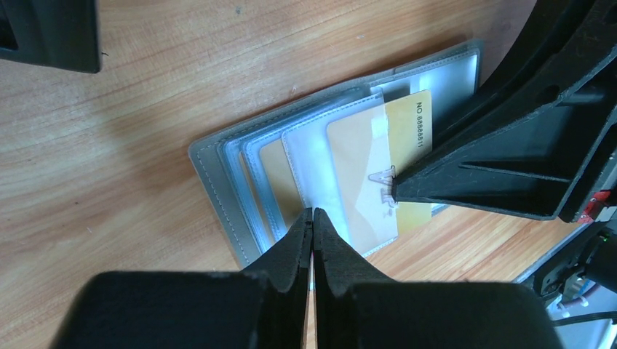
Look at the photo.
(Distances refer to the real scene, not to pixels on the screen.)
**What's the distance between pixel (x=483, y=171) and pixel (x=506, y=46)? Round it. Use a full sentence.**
The Euclidean distance from pixel (x=483, y=171) to pixel (x=506, y=46) measures 9 centimetres.

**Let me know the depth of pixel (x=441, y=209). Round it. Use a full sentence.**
Pixel (x=441, y=209) sits 22 centimetres from the camera.

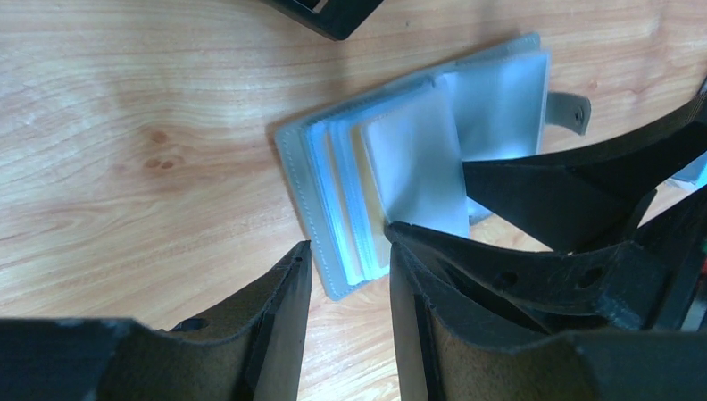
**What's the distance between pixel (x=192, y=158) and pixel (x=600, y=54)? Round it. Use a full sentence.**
The Euclidean distance from pixel (x=192, y=158) to pixel (x=600, y=54) measures 27 centimetres.

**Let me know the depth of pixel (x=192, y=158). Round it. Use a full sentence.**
Pixel (x=192, y=158) sits 16 centimetres from the camera.

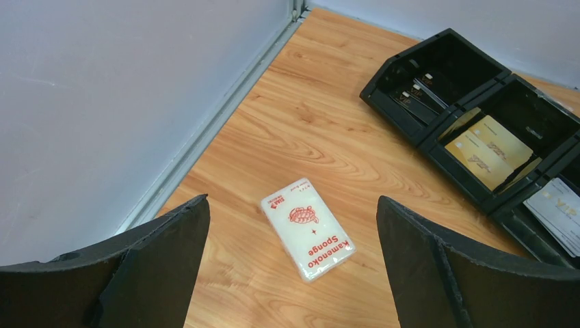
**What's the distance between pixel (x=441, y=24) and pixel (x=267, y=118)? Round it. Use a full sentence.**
The Euclidean distance from pixel (x=441, y=24) to pixel (x=267, y=118) measures 39 centimetres.

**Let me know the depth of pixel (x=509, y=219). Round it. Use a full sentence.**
Pixel (x=509, y=219) sits 35 centimetres from the camera.

